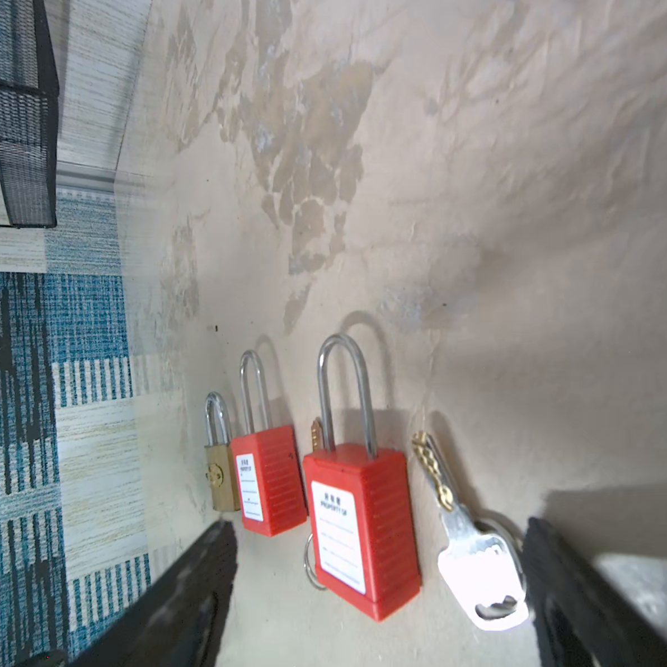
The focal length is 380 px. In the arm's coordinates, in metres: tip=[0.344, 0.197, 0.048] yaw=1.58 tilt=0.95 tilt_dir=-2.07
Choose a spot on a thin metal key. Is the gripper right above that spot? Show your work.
Thin metal key: pixel (481, 569)
Going straight down, the gripper lands at: (458, 503)
Gap right in the image ≈ 0.007 m
Gap up in the image ≈ -0.016 m
Image right, in the arm's axes = (cos(yaw), sin(yaw)) = (cos(1.58), sin(1.58)) = (-0.009, 1.000)
Image up, in the arm's axes = (-sin(yaw), cos(yaw)) = (-1.000, -0.009)
Move = gap right · image right + gap up · image up = 0.007 · (-0.009, 1.000) + (-0.016) · (-1.000, -0.009) = (0.016, 0.007) m
Target = tip + move = (0.344, 0.197) + (0.016, 0.007) = (0.360, 0.204) m
Distance to move = √(0.016² + 0.007²) = 0.017 m
Lined up (within 0.02 m)? 0.017 < 0.02, so yes
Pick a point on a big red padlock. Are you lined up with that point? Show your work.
Big red padlock: pixel (358, 477)
Going straight down, the gripper lands at: (458, 503)
Gap right in the image ≈ -0.026 m
Gap up in the image ≈ 0.005 m
Image right, in the arm's axes = (cos(yaw), sin(yaw)) = (cos(1.58), sin(1.58)) = (-0.009, 1.000)
Image up, in the arm's axes = (-sin(yaw), cos(yaw)) = (-1.000, -0.009)
Move = gap right · image right + gap up · image up = -0.026 · (-0.009, 1.000) + 0.005 · (-1.000, -0.009) = (-0.005, -0.026) m
Target = tip + move = (0.344, 0.197) + (-0.005, -0.026) = (0.339, 0.171) m
Distance to move = √((-0.005)² + (-0.026)²) = 0.026 m
Lined up (within 0.02 m)? 0.026 ≥ 0.02, so no
